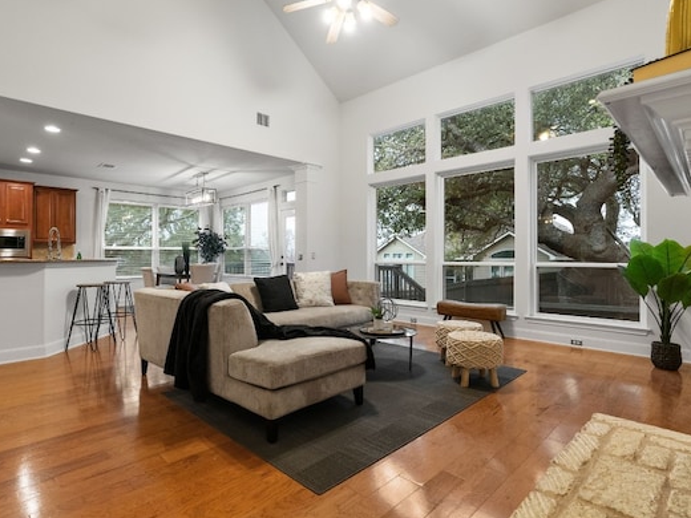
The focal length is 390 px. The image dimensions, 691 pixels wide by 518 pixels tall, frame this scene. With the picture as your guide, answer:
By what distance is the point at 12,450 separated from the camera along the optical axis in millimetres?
2052

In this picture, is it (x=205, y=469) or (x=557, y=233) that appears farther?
(x=557, y=233)

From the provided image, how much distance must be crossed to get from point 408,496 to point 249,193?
775 centimetres

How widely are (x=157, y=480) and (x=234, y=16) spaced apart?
5684mm

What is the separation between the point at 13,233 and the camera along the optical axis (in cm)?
604

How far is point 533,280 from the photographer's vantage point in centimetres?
509

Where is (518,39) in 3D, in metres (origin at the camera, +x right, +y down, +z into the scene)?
(2.15, -2.75, 5.07)

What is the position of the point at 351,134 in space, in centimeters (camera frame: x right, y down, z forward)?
(8, -217, 685)

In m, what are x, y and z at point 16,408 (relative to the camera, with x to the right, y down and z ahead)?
(-2.31, 1.05, 2.61)

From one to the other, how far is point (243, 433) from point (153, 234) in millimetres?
7330

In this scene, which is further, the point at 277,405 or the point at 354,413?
the point at 354,413

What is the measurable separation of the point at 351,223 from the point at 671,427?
4930 millimetres

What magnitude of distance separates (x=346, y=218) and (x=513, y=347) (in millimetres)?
3400

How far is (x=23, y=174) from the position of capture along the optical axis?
6.48m

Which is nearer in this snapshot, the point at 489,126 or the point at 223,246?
the point at 489,126

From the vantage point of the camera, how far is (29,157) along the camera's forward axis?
5.65 m

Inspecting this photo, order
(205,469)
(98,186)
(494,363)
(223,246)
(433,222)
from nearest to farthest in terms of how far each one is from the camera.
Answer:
1. (205,469)
2. (494,363)
3. (433,222)
4. (98,186)
5. (223,246)

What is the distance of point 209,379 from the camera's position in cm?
262

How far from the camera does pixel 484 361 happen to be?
3.22 m

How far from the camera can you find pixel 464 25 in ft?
16.8

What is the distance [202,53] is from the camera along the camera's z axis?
16.3 ft

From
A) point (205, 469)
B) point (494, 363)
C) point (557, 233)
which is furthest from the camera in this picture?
point (557, 233)

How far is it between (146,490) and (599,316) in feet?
15.6
